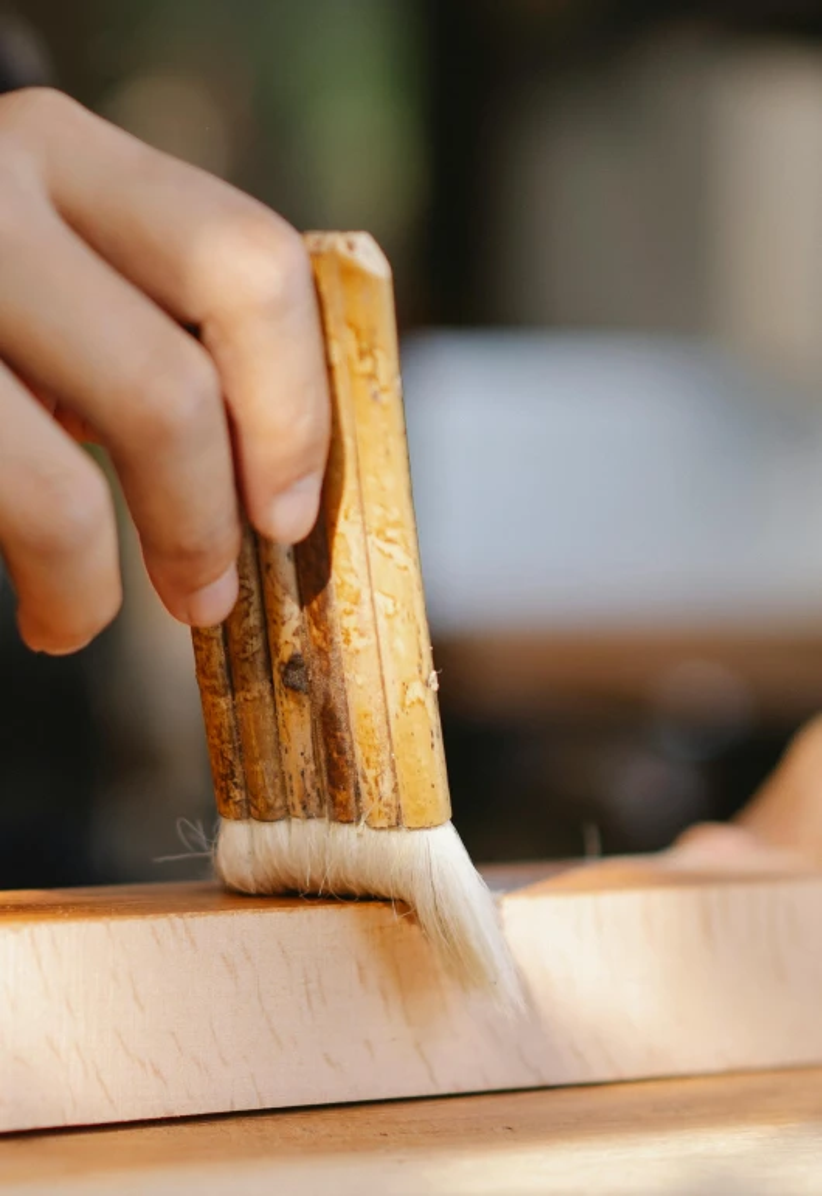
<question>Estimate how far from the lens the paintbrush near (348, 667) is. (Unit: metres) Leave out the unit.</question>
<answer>0.324</answer>
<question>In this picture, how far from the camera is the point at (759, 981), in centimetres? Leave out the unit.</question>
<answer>36.1</answer>
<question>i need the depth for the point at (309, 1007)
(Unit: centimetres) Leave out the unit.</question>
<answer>33.5</answer>
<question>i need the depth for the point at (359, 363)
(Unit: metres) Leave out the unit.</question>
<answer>0.311</answer>
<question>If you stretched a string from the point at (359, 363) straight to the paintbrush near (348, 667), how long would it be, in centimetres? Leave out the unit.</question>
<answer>4.9</answer>
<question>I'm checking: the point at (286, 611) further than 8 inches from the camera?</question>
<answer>Yes</answer>
